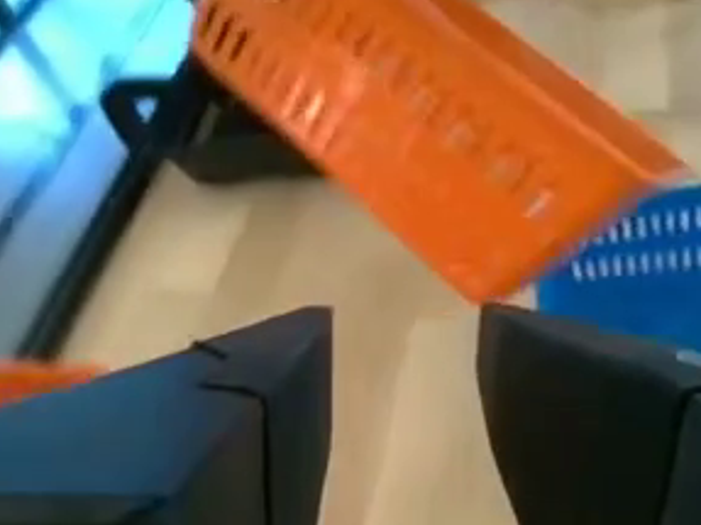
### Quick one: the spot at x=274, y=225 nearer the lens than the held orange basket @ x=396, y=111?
no

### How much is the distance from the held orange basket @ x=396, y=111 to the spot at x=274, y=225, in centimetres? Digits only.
34.4

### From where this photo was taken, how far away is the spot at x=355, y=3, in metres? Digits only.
0.229

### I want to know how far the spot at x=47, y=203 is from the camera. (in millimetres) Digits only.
1901

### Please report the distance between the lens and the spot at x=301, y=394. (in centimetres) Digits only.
8.0

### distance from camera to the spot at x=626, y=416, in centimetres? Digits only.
7.2

